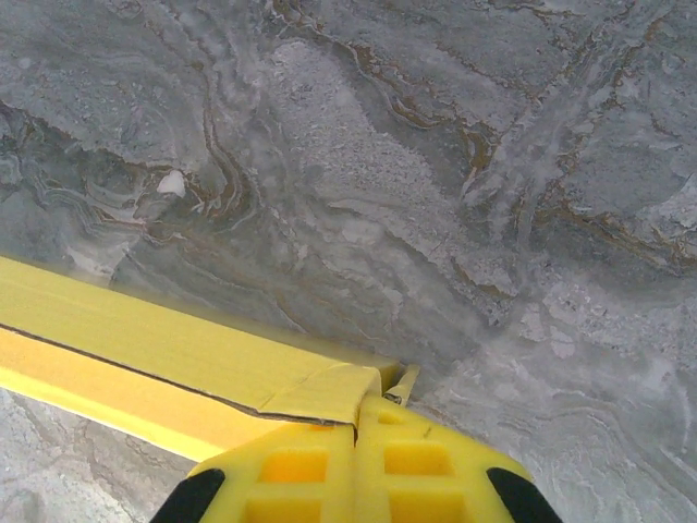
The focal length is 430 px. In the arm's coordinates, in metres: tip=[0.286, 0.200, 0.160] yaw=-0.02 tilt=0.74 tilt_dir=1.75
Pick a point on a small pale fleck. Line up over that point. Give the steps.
Small pale fleck: pixel (172, 182)
Going straight down, the gripper lands at: (403, 400)
Offset right in the image ≈ -0.147 m
Offset up in the image ≈ 0.141 m
Image right, in the arm's axes = (cos(yaw), sin(yaw)) = (cos(-0.02), sin(-0.02)) = (1.000, -0.020)
Image up, in the arm's axes = (-sin(yaw), cos(yaw)) = (0.020, 1.000)
Move = offset right × image right + offset up × image up = -0.147 × (1.000, -0.020) + 0.141 × (0.020, 1.000) = (-0.144, 0.144) m
Goal = tip + move = (0.286, 0.200) + (-0.144, 0.144) = (0.142, 0.344) m
Distance to move = √((-0.144)² + 0.144²) = 0.204 m
Lined up to begin with (within 0.02 m)? 0.204 ≥ 0.02, so no
